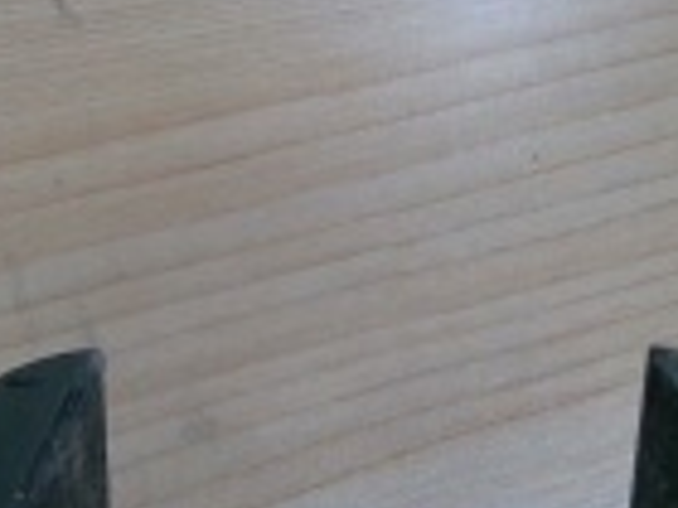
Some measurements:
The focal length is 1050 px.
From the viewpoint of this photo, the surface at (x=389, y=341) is 0.167m away.
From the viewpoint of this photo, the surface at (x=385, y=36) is 0.213m away.
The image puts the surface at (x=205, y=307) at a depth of 0.167m.
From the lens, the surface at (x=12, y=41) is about 0.201m away.
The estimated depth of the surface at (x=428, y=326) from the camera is 0.169m.
